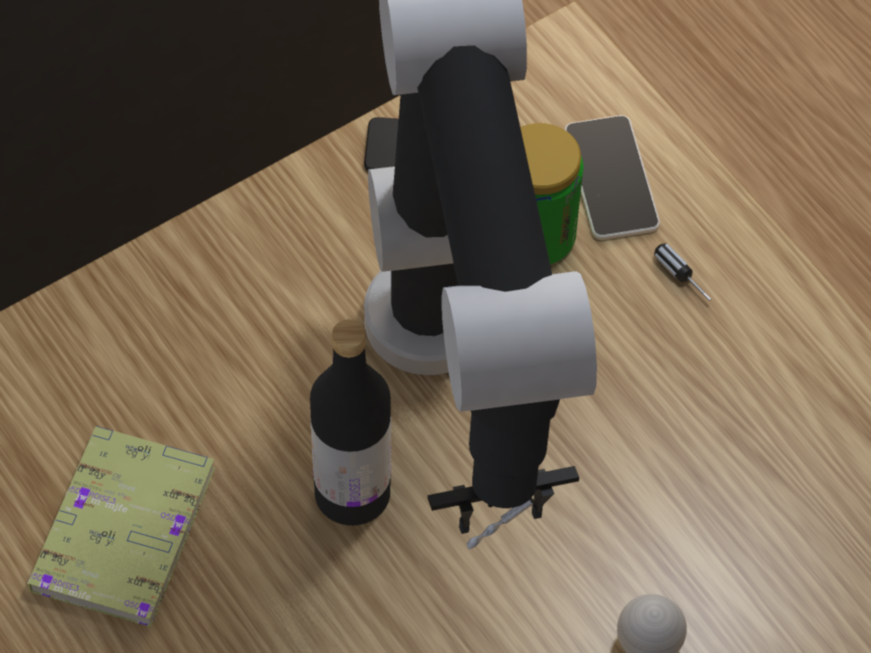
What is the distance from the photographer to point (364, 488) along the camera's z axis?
260.8 centimetres

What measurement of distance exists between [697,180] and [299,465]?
1.790ft

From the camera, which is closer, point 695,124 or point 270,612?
point 270,612

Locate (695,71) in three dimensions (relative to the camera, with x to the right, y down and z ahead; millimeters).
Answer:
(366, -359, 3803)

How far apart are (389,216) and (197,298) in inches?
12.59

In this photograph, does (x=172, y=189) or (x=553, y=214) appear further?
(x=172, y=189)

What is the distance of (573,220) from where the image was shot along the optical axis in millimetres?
2790

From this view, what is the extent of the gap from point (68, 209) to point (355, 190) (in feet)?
1.47

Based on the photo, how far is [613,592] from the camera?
2635 mm

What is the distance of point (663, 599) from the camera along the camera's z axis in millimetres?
2565

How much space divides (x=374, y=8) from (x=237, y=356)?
637 mm

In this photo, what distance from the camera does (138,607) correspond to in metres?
2.60

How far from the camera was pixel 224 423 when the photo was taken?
8.953 feet

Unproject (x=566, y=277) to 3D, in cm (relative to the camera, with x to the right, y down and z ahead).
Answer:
(10.5, -3.9, 216.0)

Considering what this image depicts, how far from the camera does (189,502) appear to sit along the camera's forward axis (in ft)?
8.72

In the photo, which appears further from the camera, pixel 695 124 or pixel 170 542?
pixel 695 124

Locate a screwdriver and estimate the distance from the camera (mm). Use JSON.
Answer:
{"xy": [675, 265], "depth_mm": 2815}

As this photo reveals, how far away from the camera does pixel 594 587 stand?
103.82 inches
